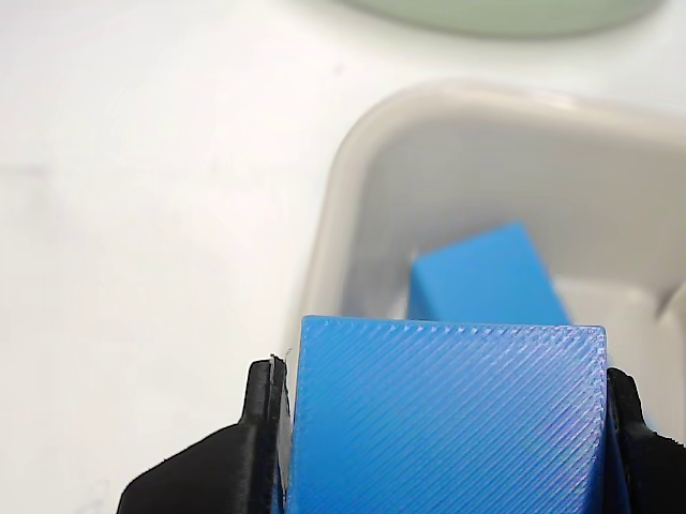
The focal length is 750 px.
From the camera's point of view, is pixel (242, 152) more than 7 inches away?
yes
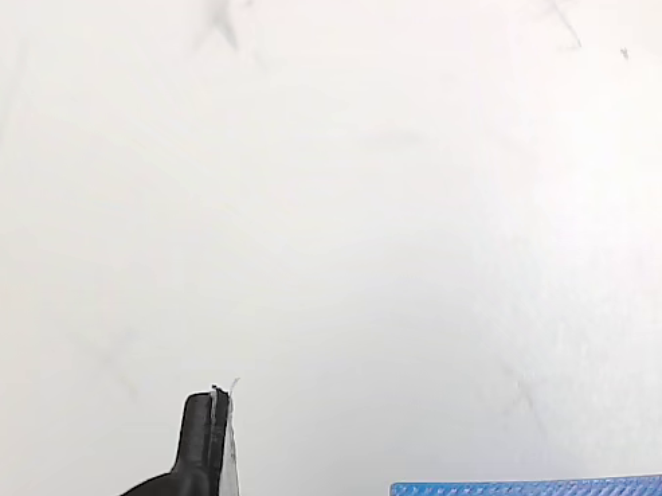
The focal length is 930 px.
From the camera's point of view, is pixel (608, 160) more than 5 inches away?
yes
